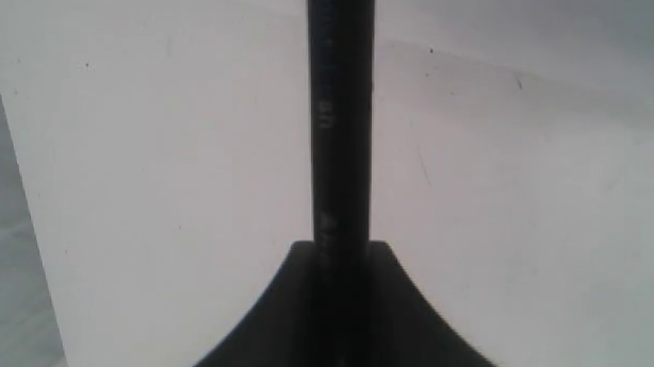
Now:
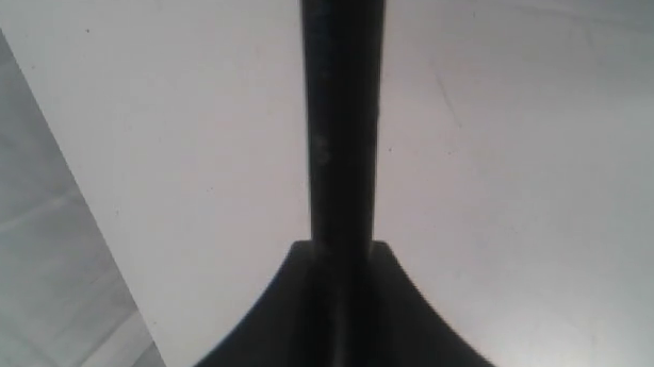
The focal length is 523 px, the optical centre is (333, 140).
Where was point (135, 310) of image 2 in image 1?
[61, 357]
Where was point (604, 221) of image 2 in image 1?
[543, 286]
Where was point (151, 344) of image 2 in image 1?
out of view
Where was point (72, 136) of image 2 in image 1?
[43, 167]
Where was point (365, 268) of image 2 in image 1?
on the gripper
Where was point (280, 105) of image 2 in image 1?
[268, 157]
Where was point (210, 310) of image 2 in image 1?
[150, 360]
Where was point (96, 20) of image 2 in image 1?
[101, 60]
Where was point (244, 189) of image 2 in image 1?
[216, 234]
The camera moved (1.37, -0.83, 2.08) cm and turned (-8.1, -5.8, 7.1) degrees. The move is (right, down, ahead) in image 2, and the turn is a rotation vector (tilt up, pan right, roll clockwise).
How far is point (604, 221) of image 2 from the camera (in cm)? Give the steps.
Same point in image 1: (543, 286)
Lens distortion: small
With the camera's turn undone = (543, 286) rotated by (8.1, 5.8, -7.1) degrees = (613, 183)
Disparity in y = 183 − 221 = -38 px
Pixels from centre = 183 − 140 = 43 px
Depth = (focal length × move down − pixels from centre × move ahead) ÷ disparity = (523 × (-0.83) − 43 × 2.08) ÷ (-38) = (-434.09 − 89.44) ÷ (-38) = -523.53 ÷ (-38) = 13.8 cm
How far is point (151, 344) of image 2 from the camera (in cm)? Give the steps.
Same point in image 1: out of view, so can't triangulate
Depth ≈ 55.9 cm
